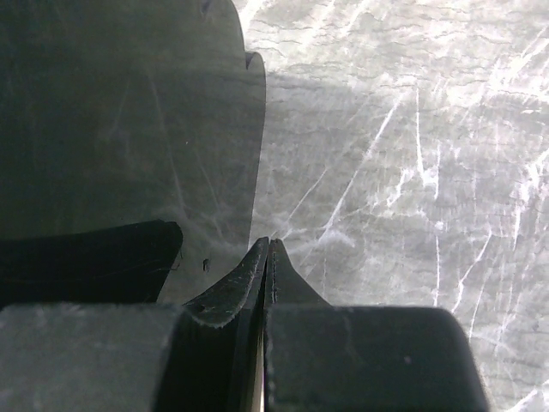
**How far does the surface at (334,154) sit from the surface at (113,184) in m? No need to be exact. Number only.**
0.15

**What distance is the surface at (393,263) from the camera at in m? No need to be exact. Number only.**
0.22

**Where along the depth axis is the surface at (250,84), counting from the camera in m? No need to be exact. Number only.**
0.22

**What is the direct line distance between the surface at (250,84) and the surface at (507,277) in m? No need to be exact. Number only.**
0.20

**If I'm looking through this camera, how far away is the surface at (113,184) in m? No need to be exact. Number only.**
0.23

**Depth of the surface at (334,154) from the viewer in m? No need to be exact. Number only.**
0.22

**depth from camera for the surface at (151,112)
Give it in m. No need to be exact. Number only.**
0.22

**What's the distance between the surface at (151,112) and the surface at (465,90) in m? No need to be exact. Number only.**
0.20

